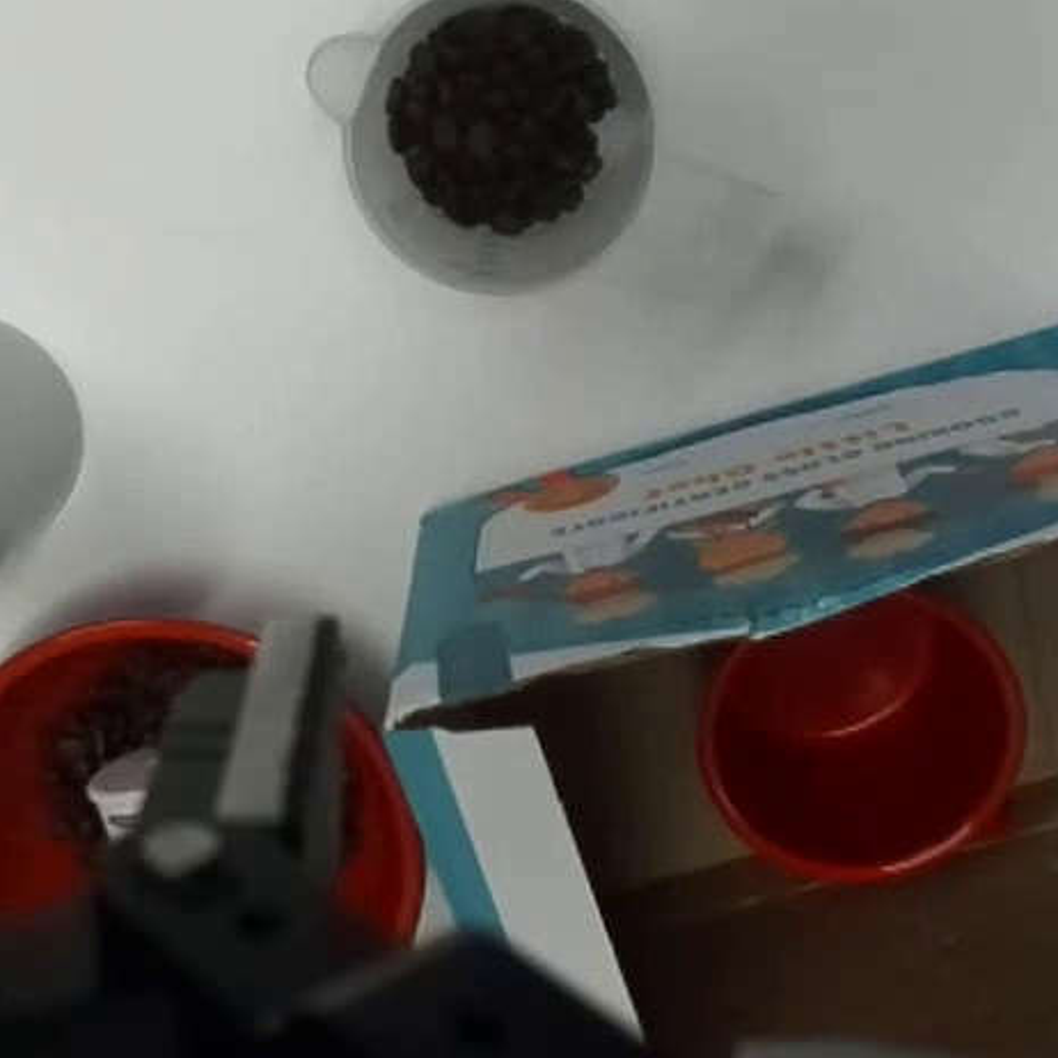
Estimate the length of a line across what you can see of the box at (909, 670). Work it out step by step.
Real size ≈ 20.4 cm
Edge pixels: (898, 1042), (919, 366)
Size in the image = √((919 - 898)² + (1042 - 366)²) = 676 px
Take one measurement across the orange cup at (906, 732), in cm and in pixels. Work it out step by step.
Real size ≈ 10.0 cm
Edge pixels: (712, 798), (1020, 695)
Size in the image = √((1020 - 712)² + (798 - 695)²) = 325 px
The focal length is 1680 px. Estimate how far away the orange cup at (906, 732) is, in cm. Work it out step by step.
Depth = focal length · real size / size in the image = 1680 · 10.0 / 325 = 51.7 cm
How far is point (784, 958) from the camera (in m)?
0.536
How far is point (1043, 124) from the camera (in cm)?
52.1
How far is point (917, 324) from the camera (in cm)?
54.1
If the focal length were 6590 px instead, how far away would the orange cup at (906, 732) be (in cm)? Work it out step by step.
Depth = focal length · real size / size in the image = 6590 · 10.0 / 325 = 202.8 cm
